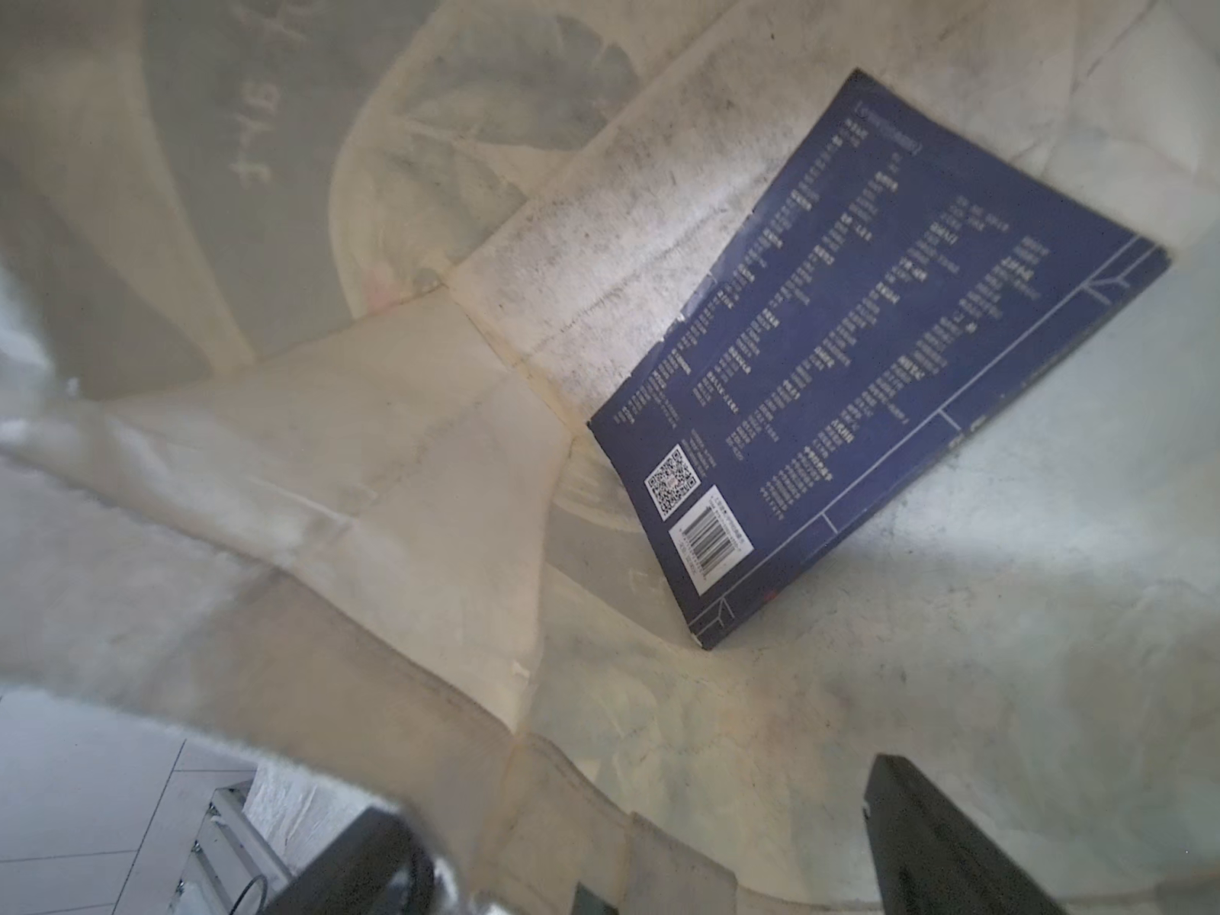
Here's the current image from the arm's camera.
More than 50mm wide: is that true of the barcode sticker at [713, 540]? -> no
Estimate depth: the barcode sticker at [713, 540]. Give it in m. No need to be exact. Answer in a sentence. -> The distance between the lens and the barcode sticker at [713, 540] is 0.20m.
